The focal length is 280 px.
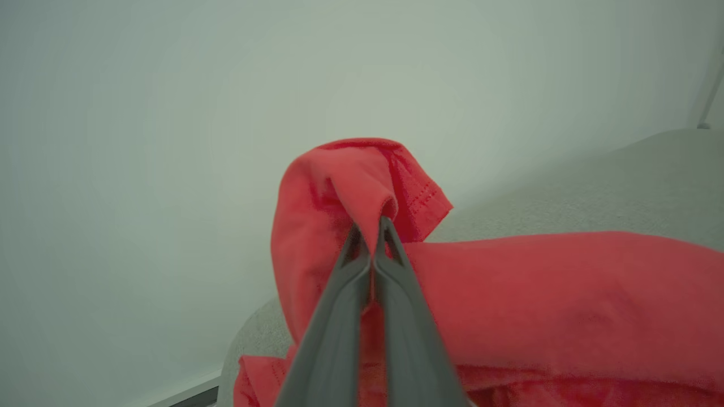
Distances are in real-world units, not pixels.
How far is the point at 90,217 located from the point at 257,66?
0.253m

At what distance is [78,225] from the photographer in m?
0.301

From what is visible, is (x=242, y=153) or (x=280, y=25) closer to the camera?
(x=280, y=25)

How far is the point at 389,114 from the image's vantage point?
0.384 metres

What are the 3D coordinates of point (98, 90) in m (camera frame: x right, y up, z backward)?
(-0.252, 0.106, -0.256)

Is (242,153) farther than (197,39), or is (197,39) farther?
(242,153)

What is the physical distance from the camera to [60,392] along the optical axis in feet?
1.218

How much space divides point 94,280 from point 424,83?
496 mm

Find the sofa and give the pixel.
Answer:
(623, 175)

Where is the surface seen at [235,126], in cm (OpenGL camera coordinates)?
(-14.9, 8.9, -32.7)

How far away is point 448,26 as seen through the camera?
35.6 cm

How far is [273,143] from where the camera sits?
356 millimetres

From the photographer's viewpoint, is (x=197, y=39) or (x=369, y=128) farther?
(x=369, y=128)

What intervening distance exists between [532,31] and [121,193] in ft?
1.897

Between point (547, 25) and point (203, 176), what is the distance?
529 millimetres

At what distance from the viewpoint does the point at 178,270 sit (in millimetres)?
384

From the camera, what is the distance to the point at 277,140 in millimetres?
356

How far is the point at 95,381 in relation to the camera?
0.393m
